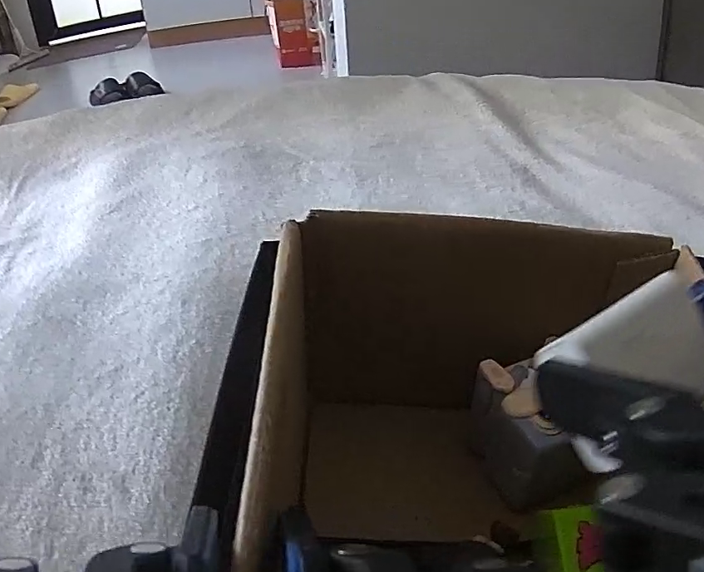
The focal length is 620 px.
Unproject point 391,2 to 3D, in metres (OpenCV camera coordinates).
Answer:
(0.113, -0.675, 1.359)

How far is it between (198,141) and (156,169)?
0.055 meters

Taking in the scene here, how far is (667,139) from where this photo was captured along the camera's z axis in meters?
0.505

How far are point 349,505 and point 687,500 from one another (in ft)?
0.496

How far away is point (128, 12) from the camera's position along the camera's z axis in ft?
8.730

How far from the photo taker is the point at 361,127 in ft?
1.718

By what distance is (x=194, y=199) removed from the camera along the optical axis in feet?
1.410

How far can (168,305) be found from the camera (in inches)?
12.56

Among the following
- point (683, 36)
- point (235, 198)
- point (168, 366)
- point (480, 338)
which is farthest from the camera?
point (683, 36)

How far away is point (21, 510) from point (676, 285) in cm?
24.1

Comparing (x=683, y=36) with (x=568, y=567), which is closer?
(x=568, y=567)

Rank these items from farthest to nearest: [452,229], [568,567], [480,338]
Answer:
[480,338]
[452,229]
[568,567]

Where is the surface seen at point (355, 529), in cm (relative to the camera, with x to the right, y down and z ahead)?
(0.3, 8.3, 20.0)

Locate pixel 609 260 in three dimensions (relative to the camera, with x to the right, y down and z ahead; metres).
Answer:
(0.091, -0.011, 0.204)

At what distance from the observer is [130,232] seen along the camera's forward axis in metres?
0.402

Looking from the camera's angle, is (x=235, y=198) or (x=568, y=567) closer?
(x=568, y=567)

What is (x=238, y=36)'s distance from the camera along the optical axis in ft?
7.878

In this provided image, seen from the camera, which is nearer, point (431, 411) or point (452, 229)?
point (452, 229)

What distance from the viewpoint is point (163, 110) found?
0.587 meters

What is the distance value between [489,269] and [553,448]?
63mm

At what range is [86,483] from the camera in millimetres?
221

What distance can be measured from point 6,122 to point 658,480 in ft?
7.334

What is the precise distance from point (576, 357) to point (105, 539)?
0.174m
